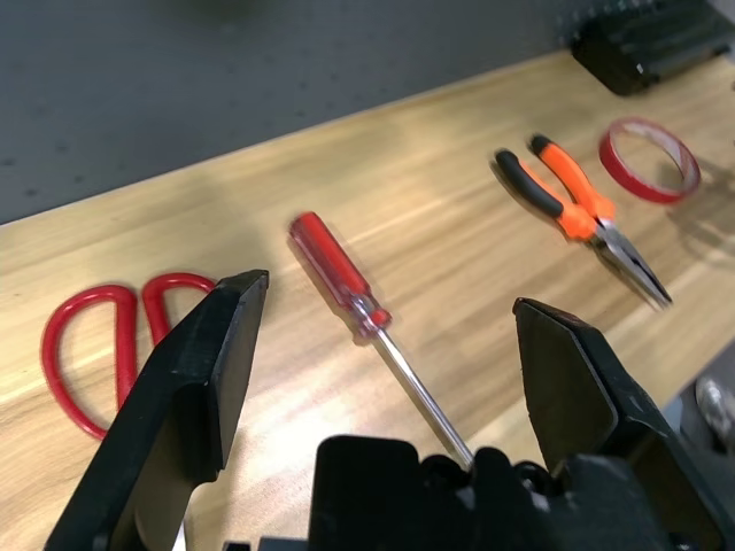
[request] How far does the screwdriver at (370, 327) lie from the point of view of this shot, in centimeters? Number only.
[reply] 26.0
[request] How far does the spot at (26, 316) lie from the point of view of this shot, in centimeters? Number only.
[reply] 24.6
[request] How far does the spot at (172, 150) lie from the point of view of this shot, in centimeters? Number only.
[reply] 27.4
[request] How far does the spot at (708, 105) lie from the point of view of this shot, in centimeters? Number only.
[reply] 41.5
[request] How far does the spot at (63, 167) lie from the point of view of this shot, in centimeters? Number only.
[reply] 23.9
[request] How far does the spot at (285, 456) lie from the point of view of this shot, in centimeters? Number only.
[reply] 22.4
